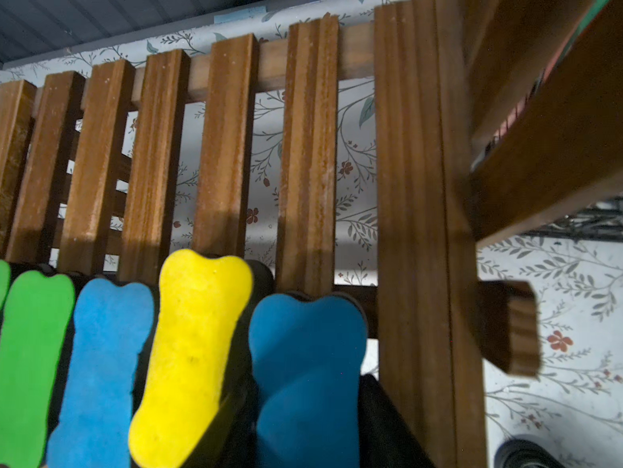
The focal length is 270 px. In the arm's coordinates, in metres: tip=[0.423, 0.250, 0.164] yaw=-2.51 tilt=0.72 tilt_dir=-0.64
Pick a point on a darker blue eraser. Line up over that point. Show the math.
Darker blue eraser: pixel (308, 353)
Where the gripper would land: (311, 388)
Error right in the picture ≈ 0.004 m
Error up in the picture ≈ 0.013 m
Picture right, in the arm's axes = (cos(yaw), sin(yaw)) = (cos(-2.51), sin(-2.51)) = (-0.807, -0.590)
Picture up, in the arm's axes = (-sin(yaw), cos(yaw)) = (0.590, -0.807)
Move = error right × picture right + error up × picture up = 0.004 × (-0.807, -0.590) + 0.013 × (0.590, -0.807) = (0.004, -0.013) m
Target = tip + move = (0.423, 0.250) + (0.004, -0.013) = (0.427, 0.237) m
Length of the move = √(0.004² + (-0.013)²) = 0.014 m
Lined up already (within 0.02 m)? 0.014 < 0.02, so yes
